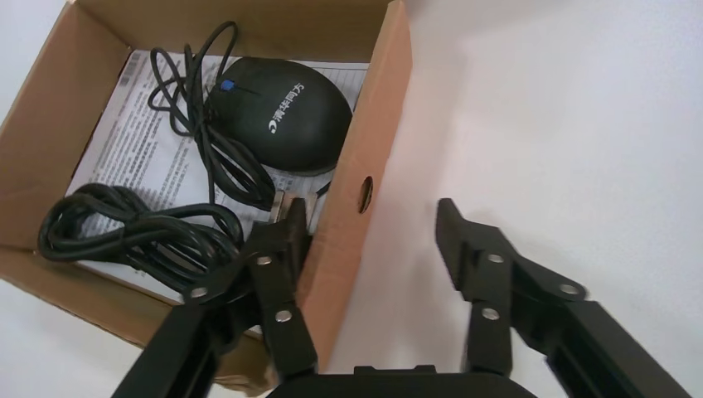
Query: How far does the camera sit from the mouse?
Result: 0.189m.
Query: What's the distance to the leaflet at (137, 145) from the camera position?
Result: 0.264m.
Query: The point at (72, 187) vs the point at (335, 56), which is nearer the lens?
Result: The point at (335, 56).
